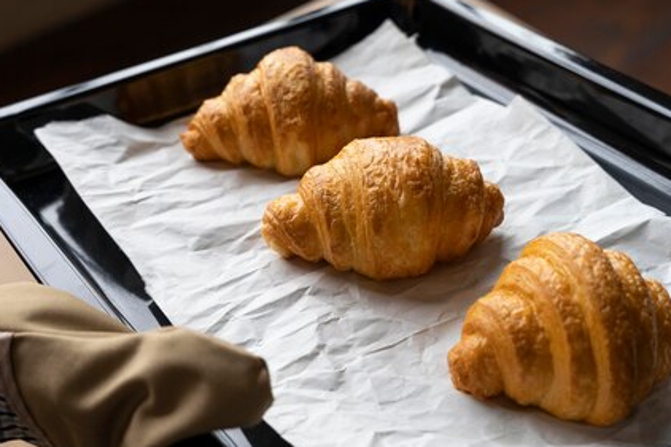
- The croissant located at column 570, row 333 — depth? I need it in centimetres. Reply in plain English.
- The camera is separated from the croissant located at column 570, row 333 by 91.7 centimetres.
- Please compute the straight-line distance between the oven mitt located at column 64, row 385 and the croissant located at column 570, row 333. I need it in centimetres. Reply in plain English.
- The distance of the oven mitt located at column 64, row 385 from the croissant located at column 570, row 333 is about 26.6 centimetres.
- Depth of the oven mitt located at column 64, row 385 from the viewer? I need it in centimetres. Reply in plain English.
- Along the camera's viewing axis, the oven mitt located at column 64, row 385 is 86.1 centimetres out.
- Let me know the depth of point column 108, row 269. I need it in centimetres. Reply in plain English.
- From the viewpoint of this photo, point column 108, row 269 is 104.3 centimetres away.
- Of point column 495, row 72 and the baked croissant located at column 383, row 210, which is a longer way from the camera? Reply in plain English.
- Between point column 495, row 72 and the baked croissant located at column 383, row 210, the one lying at greater depth is point column 495, row 72.
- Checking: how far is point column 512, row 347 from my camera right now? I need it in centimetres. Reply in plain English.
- The depth of point column 512, row 347 is 91.7 centimetres.
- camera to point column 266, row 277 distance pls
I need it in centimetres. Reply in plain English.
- From where the picture was taken, point column 266, row 277 is about 103.4 centimetres away.
